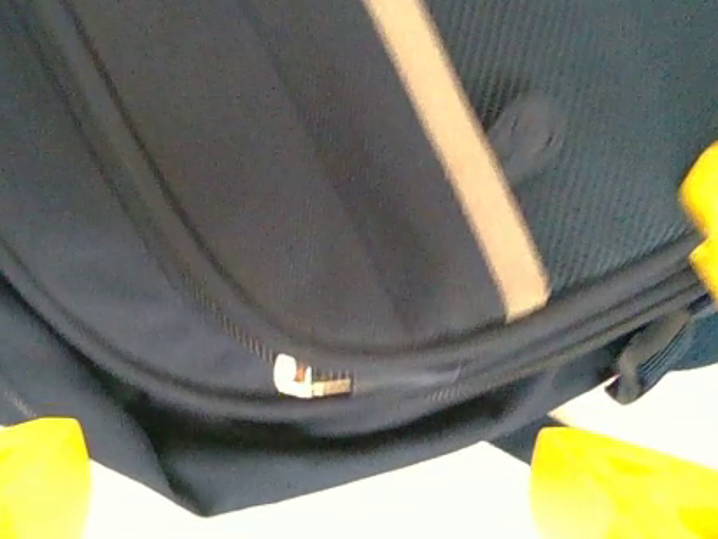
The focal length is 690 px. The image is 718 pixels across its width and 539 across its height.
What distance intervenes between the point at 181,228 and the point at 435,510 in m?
0.19

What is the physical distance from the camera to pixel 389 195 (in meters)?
0.14

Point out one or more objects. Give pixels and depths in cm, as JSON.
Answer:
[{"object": "backpack", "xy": [272, 95], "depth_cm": 13.2}]

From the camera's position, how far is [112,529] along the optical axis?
8.94 inches

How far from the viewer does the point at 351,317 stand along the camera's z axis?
140mm

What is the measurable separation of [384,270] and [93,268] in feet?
0.21

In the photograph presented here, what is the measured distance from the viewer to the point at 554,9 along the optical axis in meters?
0.14

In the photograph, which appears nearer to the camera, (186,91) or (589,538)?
(589,538)

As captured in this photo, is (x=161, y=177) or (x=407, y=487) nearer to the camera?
(x=161, y=177)

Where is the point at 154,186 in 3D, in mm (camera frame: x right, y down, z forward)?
(-40, -16, 130)

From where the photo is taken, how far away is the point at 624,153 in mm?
142

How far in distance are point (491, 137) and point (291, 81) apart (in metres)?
0.04

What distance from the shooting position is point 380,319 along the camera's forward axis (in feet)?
0.46

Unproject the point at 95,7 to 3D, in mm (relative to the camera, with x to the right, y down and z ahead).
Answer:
(-49, -49, 124)

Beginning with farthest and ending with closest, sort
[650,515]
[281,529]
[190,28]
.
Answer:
[281,529], [190,28], [650,515]

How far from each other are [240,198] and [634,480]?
0.09 m

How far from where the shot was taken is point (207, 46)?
12.9cm

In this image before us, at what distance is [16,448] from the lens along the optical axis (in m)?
0.08
